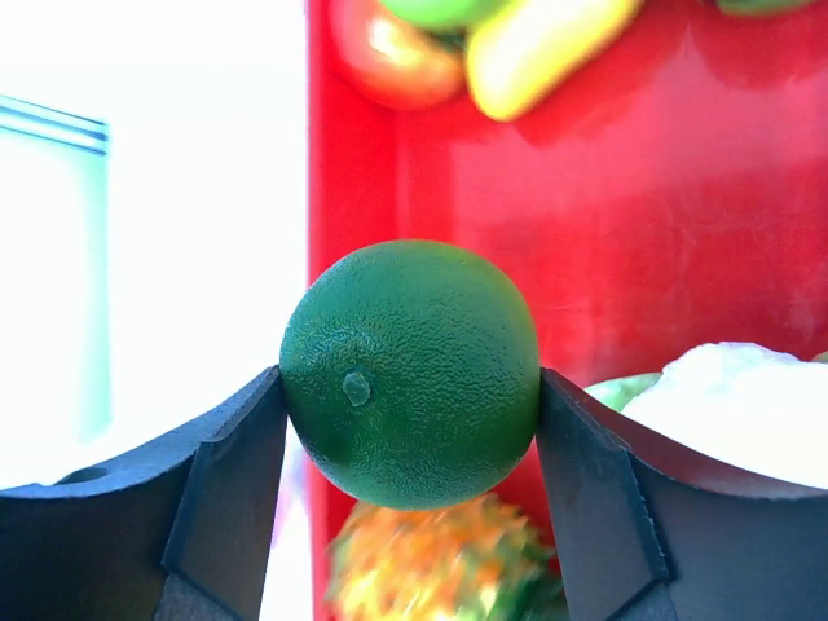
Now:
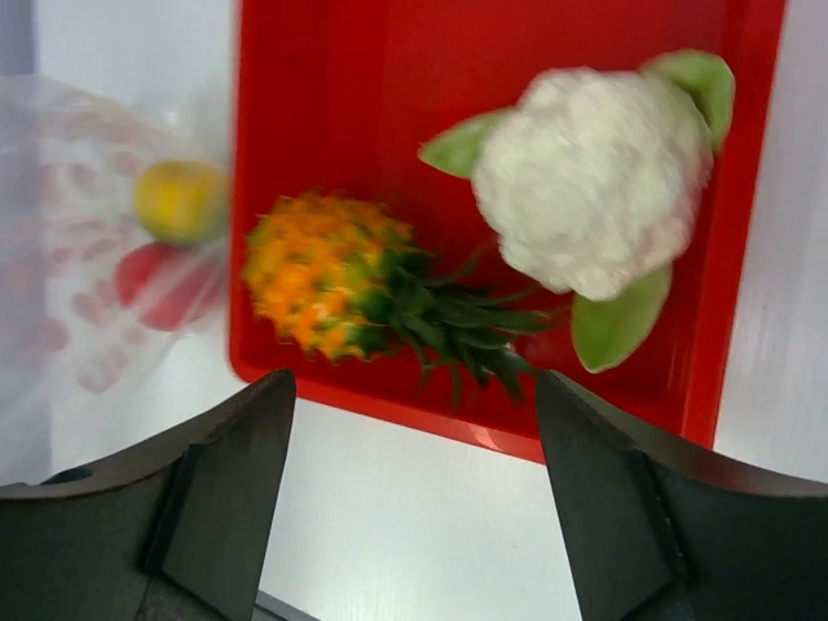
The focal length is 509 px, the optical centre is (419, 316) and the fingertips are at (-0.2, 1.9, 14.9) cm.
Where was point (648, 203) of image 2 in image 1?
out of view
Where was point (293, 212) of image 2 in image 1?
[387, 526]
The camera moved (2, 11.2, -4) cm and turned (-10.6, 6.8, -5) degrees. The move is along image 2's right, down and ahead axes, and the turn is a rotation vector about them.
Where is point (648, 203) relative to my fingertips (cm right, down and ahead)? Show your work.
Match in image 1: out of view, so can't triangulate
Depth by eye ≈ 21.0 cm
Right of the camera ≈ 9.6 cm
Down from the camera ≈ -4.7 cm
From the fingertips = (right, down, depth) − fingertips = (9.6, -4.7, 21.0) − (-0.2, 1.9, 14.9) = (9.8, -6.6, 6.1) cm
Is that point where the fingertips would close? no
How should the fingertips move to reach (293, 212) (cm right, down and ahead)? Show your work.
Match in image 1: (387, 526)
Lens distortion: small
Without the rotation = (387, 526) rotated by (10.6, -6.8, 5) degrees = (315, 419)
Disparity in y = 419 − 212 = 207 px
Pixels from centre = 419 − 316 = 103 px
Depth = (focal length × move down − pixels from centre × move ahead) ÷ disparity = (509 × 11.2 − 103 × (-4)) ÷ 207 = (5700.8 − (-412)) ÷ 207 = 6112.8 ÷ 207 = 29.5 cm
Right of the camera = (x − centre x) × depth ÷ focal length = (293 − 419) × 29.5 ÷ 509 = -7.3 cm
Down from the camera = (y − centre y) × depth ÷ focal length = (212 − 316) × 29.5 ÷ 509 = -6.0 cm
From the fingertips = (right, down, depth) − fingertips = (-7.3, -6.0, 29.5) − (-0.2, 1.9, 14.9) = (-7.1, -7.9, 14.6) cm
Is that point where the fingertips would close? no
